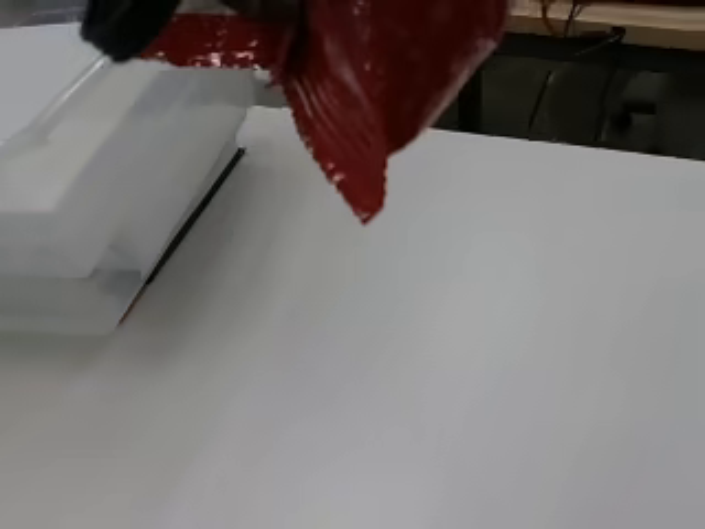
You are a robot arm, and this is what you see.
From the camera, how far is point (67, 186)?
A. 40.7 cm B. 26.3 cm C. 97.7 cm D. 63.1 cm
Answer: A
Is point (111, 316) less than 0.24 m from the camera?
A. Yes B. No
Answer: B
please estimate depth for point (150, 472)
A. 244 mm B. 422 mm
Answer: B
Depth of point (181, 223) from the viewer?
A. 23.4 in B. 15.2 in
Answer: A
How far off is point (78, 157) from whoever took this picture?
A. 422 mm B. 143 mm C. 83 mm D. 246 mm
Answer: A
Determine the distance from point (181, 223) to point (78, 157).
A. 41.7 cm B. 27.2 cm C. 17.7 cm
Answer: C
